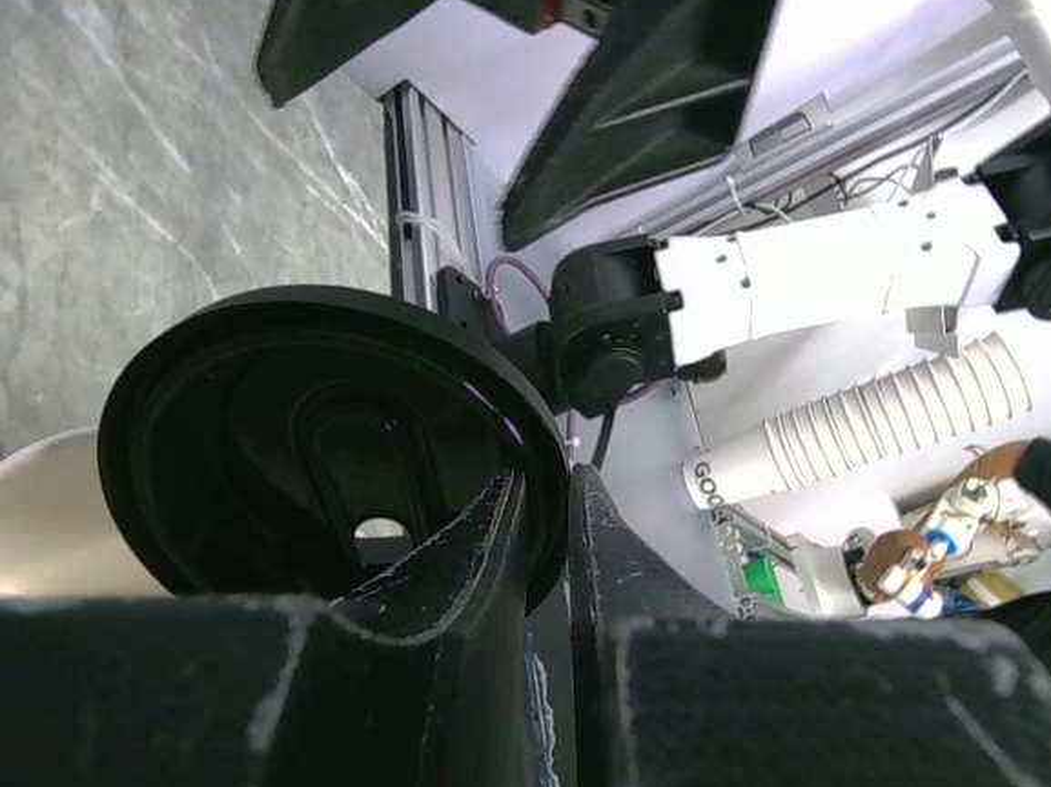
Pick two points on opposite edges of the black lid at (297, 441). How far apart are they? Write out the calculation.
Actual size ≈ 8.6 cm
Endpoints: (99, 433), (563, 452)
Apparent size = √((563 - 99)² + (452 - 433)²) = 464 px
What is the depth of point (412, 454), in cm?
15.3
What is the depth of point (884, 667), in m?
0.032
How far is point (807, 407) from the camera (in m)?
0.776
